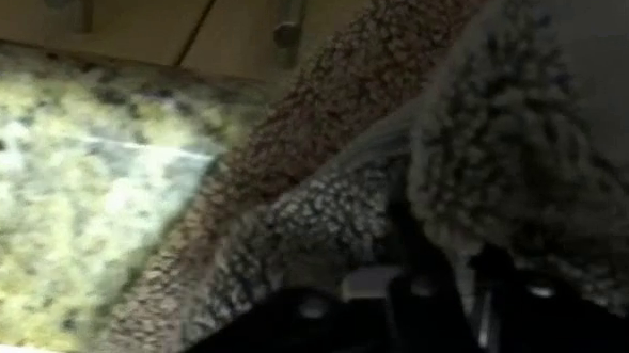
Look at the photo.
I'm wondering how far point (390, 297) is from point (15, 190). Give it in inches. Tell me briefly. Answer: Looks like 5.9 in.
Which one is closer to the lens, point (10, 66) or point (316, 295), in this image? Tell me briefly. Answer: Point (316, 295), by the look of it.
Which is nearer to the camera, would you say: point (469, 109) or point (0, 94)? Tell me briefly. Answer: Point (469, 109) is nearer the lens.
